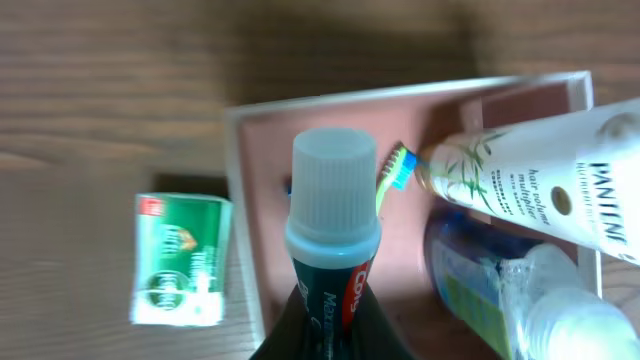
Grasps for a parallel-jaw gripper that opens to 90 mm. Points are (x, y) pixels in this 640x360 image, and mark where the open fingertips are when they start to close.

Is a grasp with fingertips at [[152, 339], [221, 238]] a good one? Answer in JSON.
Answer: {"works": false, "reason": "finger_hits_object"}

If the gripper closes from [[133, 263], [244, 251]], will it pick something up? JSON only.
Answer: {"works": true}

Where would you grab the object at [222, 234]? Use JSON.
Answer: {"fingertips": [[133, 249], [244, 255]]}

